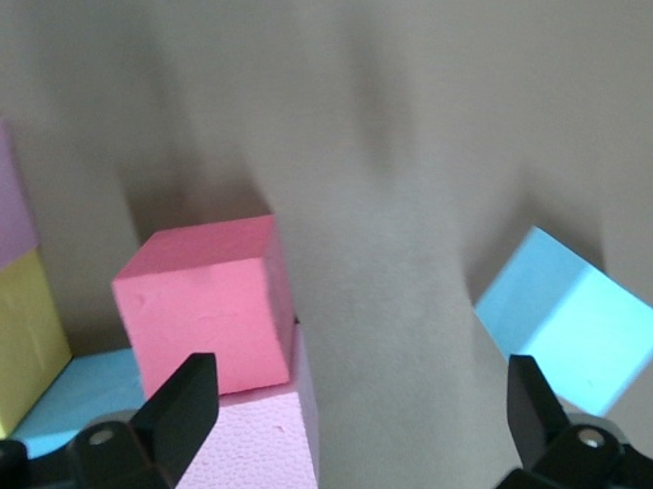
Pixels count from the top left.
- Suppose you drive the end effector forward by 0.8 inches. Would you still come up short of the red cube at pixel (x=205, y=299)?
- Yep
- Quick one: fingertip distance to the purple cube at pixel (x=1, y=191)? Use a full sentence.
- Distance from the claw tips to the purple cube at pixel (x=1, y=191) is estimated at 7.1 inches.
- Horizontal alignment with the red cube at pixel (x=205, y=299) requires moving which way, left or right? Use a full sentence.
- To grasp the red cube at pixel (x=205, y=299), the jaws have to slide left.
